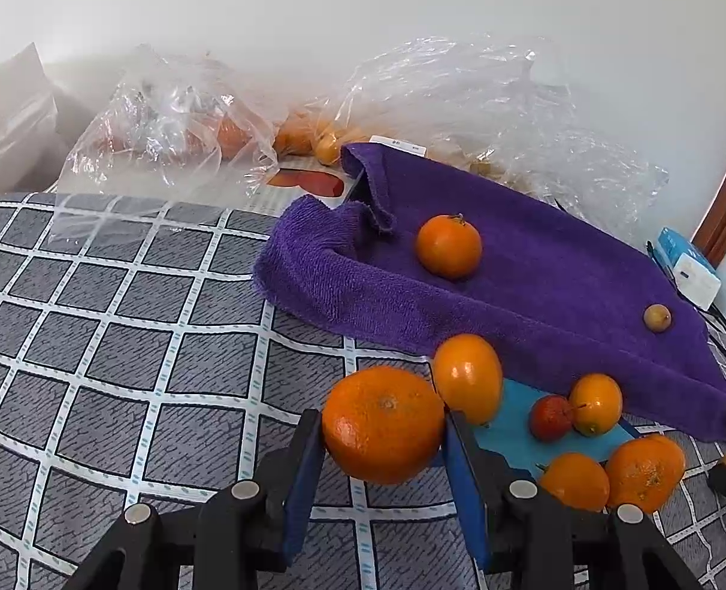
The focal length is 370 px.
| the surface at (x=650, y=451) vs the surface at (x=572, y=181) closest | The surface at (x=650, y=451). |
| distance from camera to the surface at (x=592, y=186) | 38.9 cm. |
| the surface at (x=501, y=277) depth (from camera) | 25.4 cm. |
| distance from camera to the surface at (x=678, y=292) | 38.4 cm. |
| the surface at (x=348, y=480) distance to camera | 12.6 cm. |
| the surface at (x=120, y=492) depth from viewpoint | 9.7 cm. |
